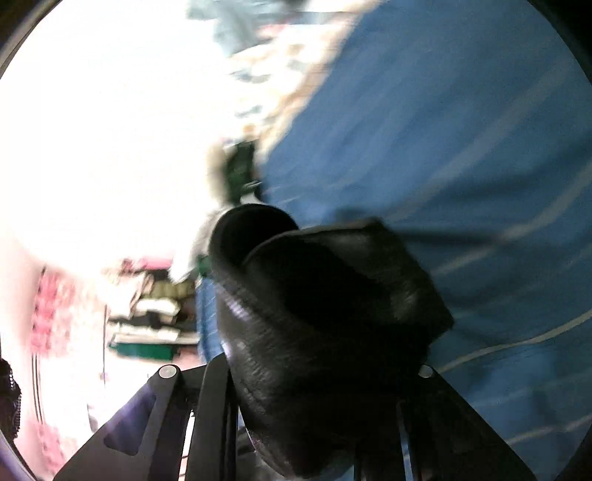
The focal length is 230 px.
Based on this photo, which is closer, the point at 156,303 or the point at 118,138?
the point at 118,138

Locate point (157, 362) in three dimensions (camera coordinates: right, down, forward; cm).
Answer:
(-124.3, 101.1, 166.5)

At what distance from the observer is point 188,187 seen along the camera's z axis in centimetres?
124.3

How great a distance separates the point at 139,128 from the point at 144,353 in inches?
72.24

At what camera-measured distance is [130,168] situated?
102.6 centimetres

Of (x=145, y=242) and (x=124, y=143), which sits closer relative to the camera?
(x=124, y=143)

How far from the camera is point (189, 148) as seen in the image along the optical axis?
1025 mm

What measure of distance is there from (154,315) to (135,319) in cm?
20.8

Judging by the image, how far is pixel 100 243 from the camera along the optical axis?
151.1cm

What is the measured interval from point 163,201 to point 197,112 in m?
0.67

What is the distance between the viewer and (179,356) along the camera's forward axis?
179.0 cm

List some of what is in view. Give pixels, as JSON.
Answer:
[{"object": "blue sheet", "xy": [462, 129]}, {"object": "jacket", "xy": [315, 296]}]

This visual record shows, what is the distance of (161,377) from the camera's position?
0.217ft

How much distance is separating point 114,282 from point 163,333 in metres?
0.77

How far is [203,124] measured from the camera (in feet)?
3.03

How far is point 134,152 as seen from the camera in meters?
0.95

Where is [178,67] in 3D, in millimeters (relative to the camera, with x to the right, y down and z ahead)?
(-474, -757, 640)

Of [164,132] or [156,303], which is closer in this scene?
[164,132]
